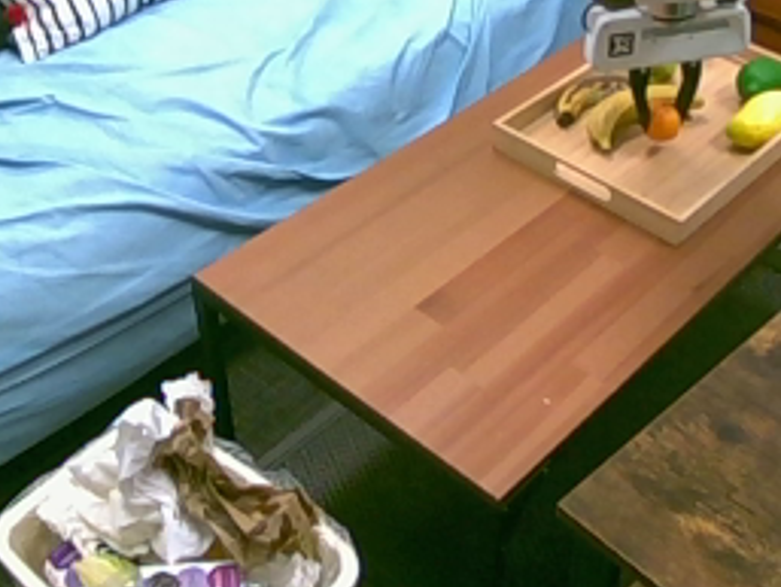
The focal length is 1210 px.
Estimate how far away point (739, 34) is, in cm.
145.3
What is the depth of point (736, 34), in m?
1.452
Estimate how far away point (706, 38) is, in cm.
144.8
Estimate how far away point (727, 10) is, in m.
1.422
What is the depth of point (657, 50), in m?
1.446
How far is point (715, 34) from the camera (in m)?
1.448
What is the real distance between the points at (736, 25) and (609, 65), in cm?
16.0
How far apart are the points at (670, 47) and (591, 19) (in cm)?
10.4
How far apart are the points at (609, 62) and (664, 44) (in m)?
0.069
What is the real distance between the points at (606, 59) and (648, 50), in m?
0.053
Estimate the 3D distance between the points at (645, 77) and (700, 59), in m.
0.070
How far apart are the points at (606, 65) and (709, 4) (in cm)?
14.0
